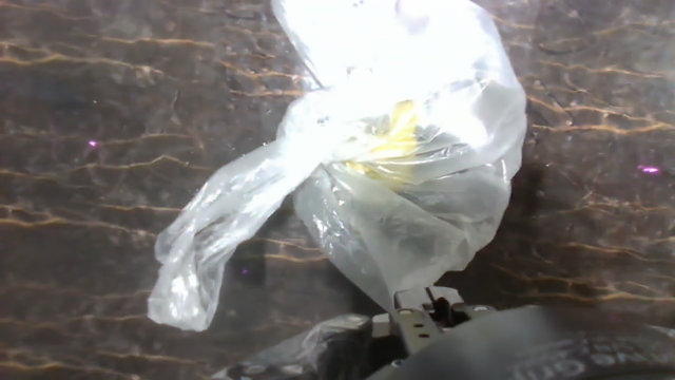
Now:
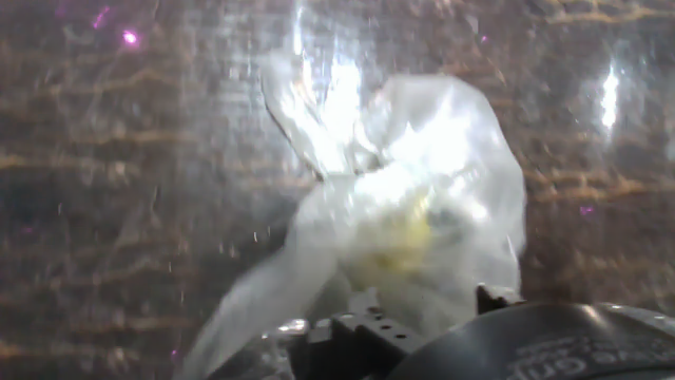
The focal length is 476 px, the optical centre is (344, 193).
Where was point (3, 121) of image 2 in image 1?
[48, 18]
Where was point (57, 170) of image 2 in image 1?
[93, 66]
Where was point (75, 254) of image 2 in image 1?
[107, 144]
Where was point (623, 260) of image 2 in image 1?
[638, 202]
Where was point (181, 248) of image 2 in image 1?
[198, 147]
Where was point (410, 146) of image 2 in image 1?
[402, 57]
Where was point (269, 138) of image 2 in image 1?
[280, 48]
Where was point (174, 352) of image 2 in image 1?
hidden
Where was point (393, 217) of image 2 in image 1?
[376, 126]
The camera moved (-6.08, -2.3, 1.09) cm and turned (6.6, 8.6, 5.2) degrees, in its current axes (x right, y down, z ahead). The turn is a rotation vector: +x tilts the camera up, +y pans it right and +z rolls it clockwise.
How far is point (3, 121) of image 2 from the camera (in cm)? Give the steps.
In image 1: (48, 18)
Lens distortion: small
With the camera's turn undone = (48, 18) rotated by (-6.6, -8.6, -5.2) degrees = (-63, 94)
Parallax in x = -63 − 3 = -66 px
Pixels from centre = -63 − 344 = -407 px
Depth = (focal length × move right − pixels from centre × move ahead) ÷ parallax = (476 × (-6.08) − (-407) × 1.09) ÷ (-66) = (-2894.08 − (-443.63)) ÷ (-66) = -2450.45 ÷ (-66) = 37.1 cm
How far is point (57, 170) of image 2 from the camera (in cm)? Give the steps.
In image 1: (93, 66)
Lens distortion: small
With the camera's turn undone = (93, 66) rotated by (-6.6, -8.6, -5.2) degrees = (-9, 142)
Parallax in x = -9 − 57 = -66 px
Pixels from centre = -9 − 344 = -353 px
Depth = (focal length × move right − pixels from centre × move ahead) ÷ parallax = (476 × (-6.08) − (-353) × 1.09) ÷ (-66) = (-2894.08 − (-384.77)) ÷ (-66) = -2509.31 ÷ (-66) = 38.0 cm
